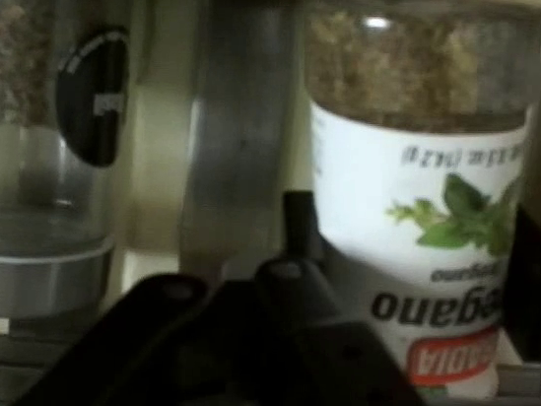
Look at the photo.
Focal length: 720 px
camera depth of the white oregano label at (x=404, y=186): 13 centimeters
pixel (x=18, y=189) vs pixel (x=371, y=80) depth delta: 3 centimeters
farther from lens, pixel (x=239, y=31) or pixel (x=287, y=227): pixel (x=239, y=31)
